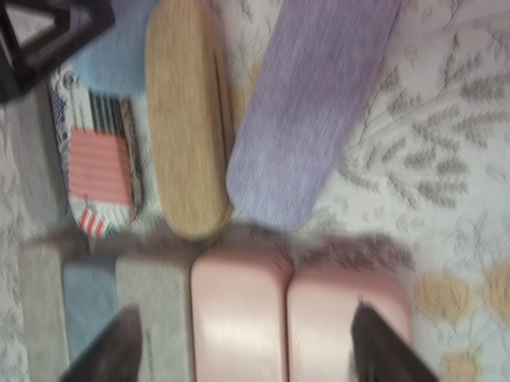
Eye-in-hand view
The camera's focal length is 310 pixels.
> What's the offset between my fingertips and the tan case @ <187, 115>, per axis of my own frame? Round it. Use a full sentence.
Seen from the gripper's frame, the fingertips reach the tan case @ <187, 115> by moving 4 cm left, 1 cm up and 14 cm forward.
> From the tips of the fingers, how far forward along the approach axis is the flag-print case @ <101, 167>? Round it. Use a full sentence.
Only counting the approach direction, the flag-print case @ <101, 167> is forward of the fingertip plane by 16 cm.
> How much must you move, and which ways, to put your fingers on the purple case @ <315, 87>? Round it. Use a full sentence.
In the end effector's own frame, reaching the purple case @ <315, 87> takes a move of 4 cm right, 4 cm up and 11 cm forward.
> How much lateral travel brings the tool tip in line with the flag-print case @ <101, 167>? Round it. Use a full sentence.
The horizontal offset in the image from the tool tip to the flag-print case @ <101, 167> is 12 cm left.
